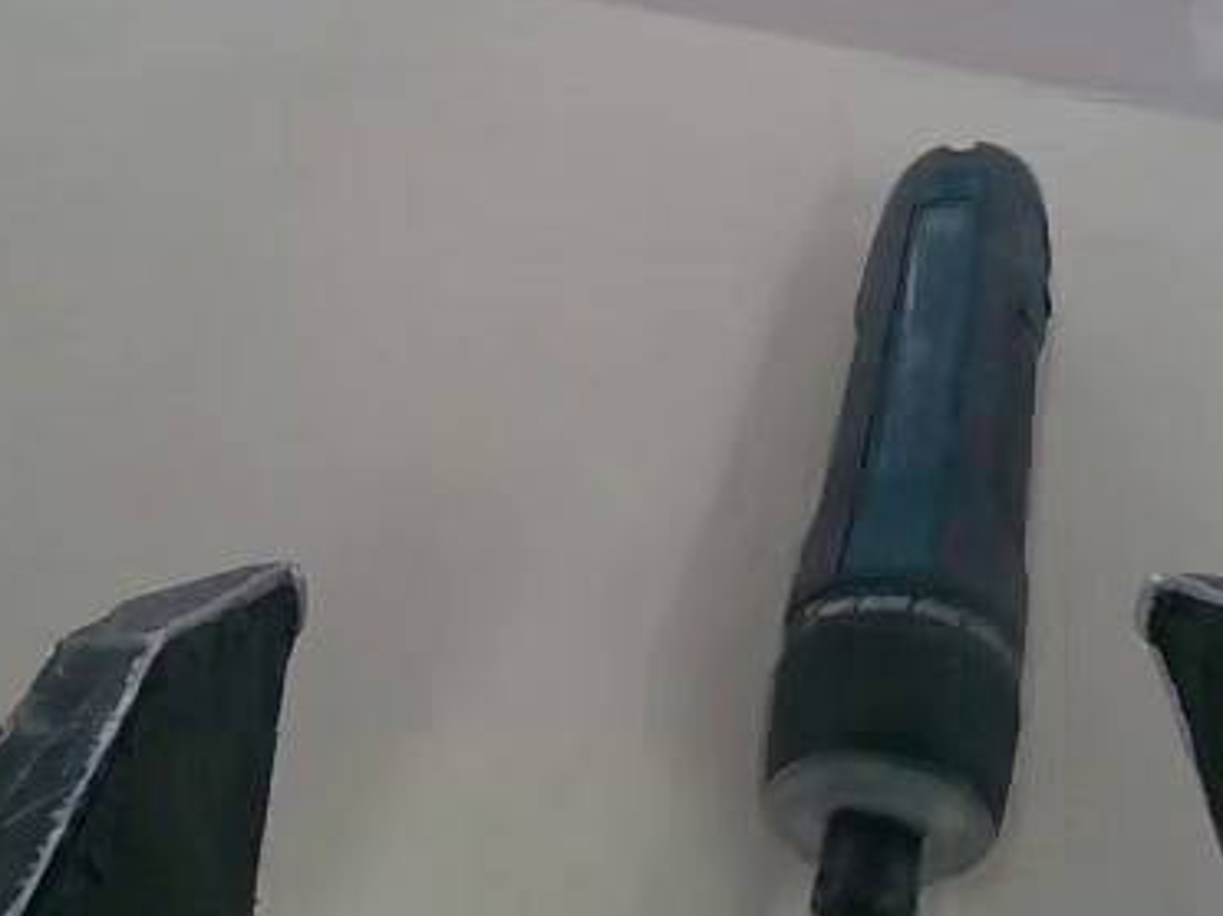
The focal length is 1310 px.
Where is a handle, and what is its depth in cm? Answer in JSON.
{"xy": [914, 505], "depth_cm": 19.4}
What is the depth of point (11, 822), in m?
0.06
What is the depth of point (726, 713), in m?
0.21
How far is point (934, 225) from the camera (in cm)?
25.3
